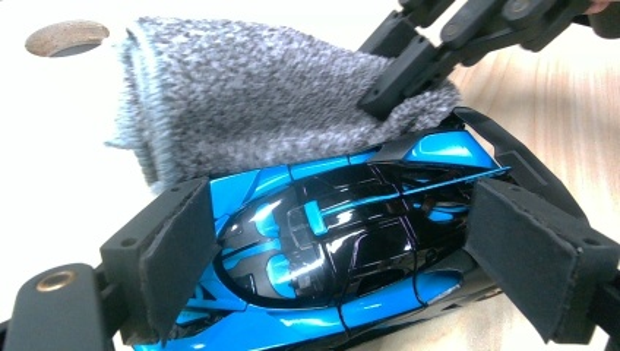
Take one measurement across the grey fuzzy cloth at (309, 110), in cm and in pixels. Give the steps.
True span ~ 12.6 cm
Edges: (122, 102), (442, 117)
Span in the image = sqrt((442 - 122)**2 + (117 - 102)**2) = 320 px
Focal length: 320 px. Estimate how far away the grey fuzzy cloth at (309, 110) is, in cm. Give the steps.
Distance = focal length * true span / span in the image = 320 * 12.6 / 320 = 12.6 cm
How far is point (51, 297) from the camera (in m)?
0.056
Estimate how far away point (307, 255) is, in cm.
9.8
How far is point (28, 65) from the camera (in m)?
0.190
